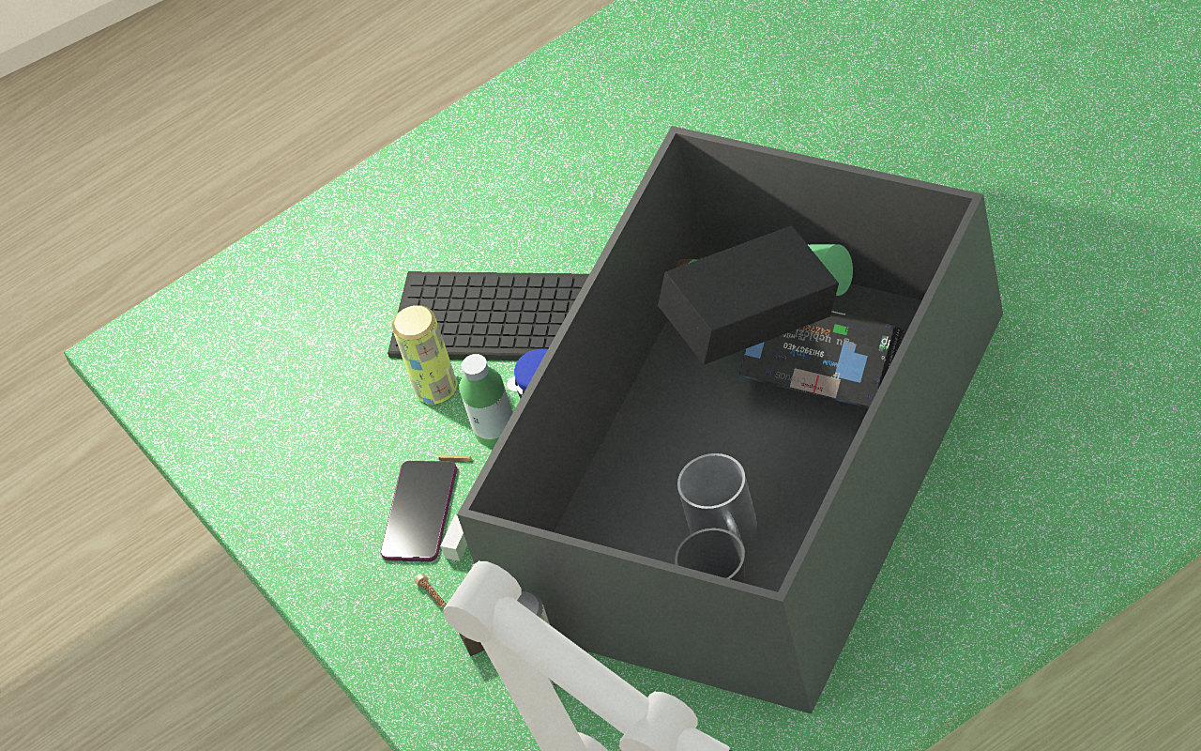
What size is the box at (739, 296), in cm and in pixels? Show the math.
Physical size: about 18.9 cm
Opposite edges: (671, 323), (823, 265)
Size in pixels = sqrt((823 - 671)^2 + (323 - 265)^2) = 163 px
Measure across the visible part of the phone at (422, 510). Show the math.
Physical size: about 6.9 cm
Opposite edges: (392, 504), (446, 516)
Size in pixels = sqrt((446 - 392)^2 + (516 - 504)^2) = 55 px
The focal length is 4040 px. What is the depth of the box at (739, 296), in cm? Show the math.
Depth = focal length * physical size / size in pixels = 4040 * 18.9 / 163 = 468.4 cm
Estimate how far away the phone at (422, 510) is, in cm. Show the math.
Depth = focal length * physical size / size in pixels = 4040 * 6.9 / 55 = 506.8 cm
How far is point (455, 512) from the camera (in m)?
4.81
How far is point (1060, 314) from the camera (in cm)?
482.7
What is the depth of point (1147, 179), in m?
4.93
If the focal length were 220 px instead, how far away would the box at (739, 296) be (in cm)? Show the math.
Depth = focal length * physical size / size in pixels = 220 * 18.9 / 163 = 25.5 cm
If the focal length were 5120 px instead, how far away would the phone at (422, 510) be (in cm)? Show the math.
Depth = focal length * physical size / size in pixels = 5120 * 6.9 / 55 = 642.3 cm
